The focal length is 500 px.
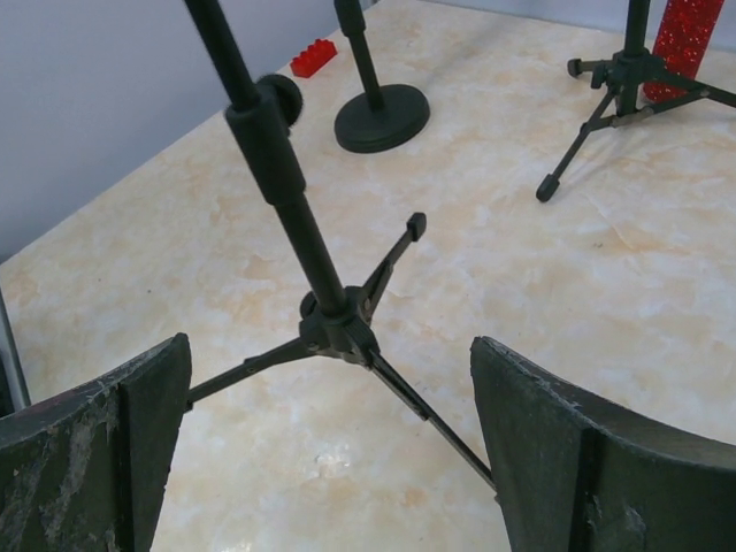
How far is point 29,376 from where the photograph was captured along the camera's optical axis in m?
0.472

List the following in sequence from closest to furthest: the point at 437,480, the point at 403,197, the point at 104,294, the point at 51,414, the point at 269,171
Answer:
the point at 51,414
the point at 269,171
the point at 437,480
the point at 403,197
the point at 104,294

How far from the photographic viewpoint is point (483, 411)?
13.7cm

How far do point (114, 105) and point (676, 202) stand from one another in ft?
2.192

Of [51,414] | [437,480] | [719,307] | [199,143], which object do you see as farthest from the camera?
[199,143]

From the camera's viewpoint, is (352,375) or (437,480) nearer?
(437,480)

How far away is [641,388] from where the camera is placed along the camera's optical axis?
312 mm

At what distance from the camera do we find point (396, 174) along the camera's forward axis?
0.507m

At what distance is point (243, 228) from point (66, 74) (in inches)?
13.21

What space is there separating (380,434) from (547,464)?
255 mm

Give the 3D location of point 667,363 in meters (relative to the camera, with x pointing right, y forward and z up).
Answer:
(0.187, 0.317, -0.055)

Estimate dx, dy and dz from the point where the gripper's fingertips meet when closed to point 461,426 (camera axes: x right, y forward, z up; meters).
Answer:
(0.072, 0.179, -0.077)

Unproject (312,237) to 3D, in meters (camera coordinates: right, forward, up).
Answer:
(-0.024, 0.211, 0.016)

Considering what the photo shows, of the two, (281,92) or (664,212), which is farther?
(664,212)

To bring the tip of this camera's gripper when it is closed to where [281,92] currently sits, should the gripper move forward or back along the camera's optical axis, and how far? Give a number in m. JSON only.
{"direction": "forward", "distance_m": 0.037}

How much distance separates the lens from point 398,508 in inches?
12.02

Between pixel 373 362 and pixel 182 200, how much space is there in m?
0.431

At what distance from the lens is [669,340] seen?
32.5 centimetres

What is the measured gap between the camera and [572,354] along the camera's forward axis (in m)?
0.338

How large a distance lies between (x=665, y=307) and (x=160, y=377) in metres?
0.333

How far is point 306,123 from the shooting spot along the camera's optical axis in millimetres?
619

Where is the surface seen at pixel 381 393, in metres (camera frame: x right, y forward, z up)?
(0.009, 0.358, -0.085)

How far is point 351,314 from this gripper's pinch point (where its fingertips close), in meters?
0.095

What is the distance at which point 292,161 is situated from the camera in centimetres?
18.9

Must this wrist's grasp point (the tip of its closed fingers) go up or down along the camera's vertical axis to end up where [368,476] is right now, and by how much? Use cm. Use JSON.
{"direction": "down", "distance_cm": 10.9}

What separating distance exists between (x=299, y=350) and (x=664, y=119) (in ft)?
1.305

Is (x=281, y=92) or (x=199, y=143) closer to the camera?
(x=281, y=92)
